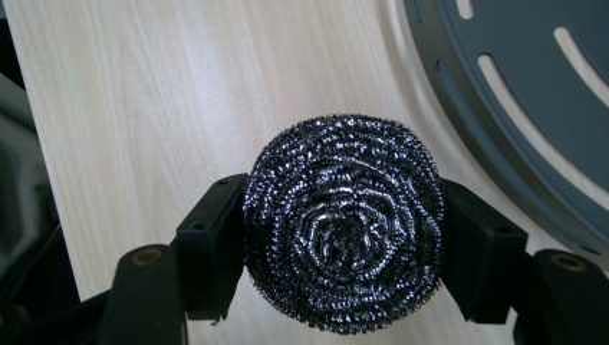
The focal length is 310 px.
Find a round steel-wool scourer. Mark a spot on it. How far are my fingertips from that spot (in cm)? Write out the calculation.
Where the fingertips would meet: pixel (328, 190), depth ≈ 11.2 cm
Round steel-wool scourer: pixel (343, 204), depth ≈ 7.8 cm
Ahead = object depth - fingertip depth = 7.8 - 11.2 = -3.4 cm
Right of the fingertips ≈ 0.1 cm
Down from the fingertips ≈ 0.2 cm
Straight-line distance = √(ahead² + right² + down²) = √((-3.4)² + 0.1² + 0.2²) = 3.4 cm
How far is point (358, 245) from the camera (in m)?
0.078
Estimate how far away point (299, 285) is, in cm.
8.1
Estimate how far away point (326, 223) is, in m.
0.078
